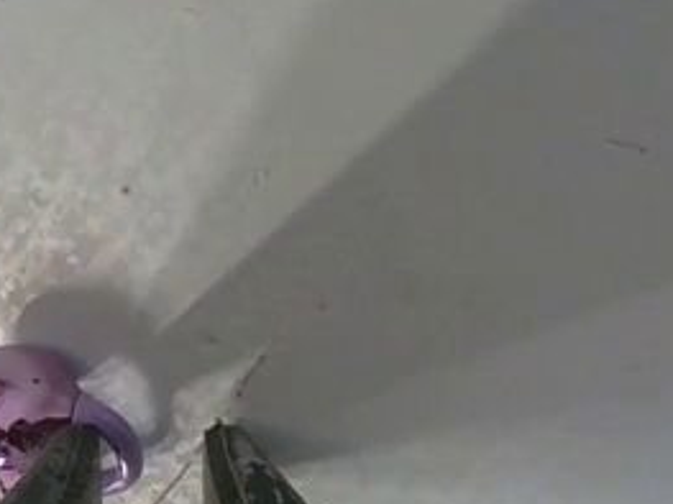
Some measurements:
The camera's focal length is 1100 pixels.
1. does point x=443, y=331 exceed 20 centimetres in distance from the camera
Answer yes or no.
No
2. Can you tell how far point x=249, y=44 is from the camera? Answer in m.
0.117
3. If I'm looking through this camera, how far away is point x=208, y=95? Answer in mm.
122
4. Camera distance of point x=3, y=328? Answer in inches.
6.0
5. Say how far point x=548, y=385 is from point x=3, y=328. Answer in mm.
75
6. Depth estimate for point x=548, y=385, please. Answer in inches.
5.0
